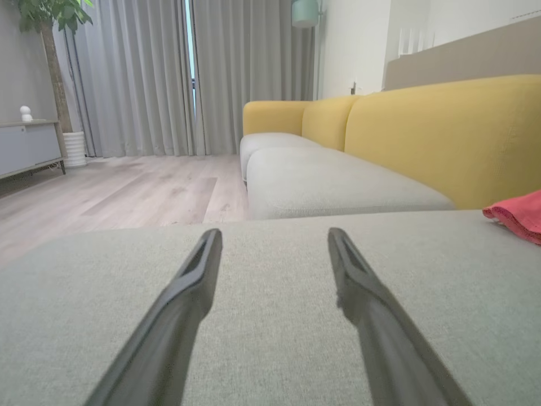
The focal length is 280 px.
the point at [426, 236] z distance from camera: 41.2 centimetres
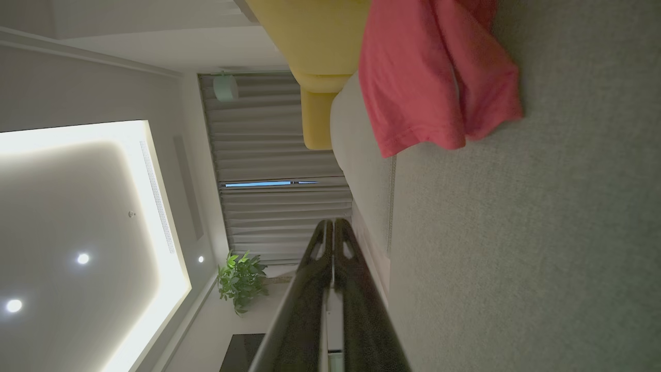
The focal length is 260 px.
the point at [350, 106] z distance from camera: 98.6 centimetres
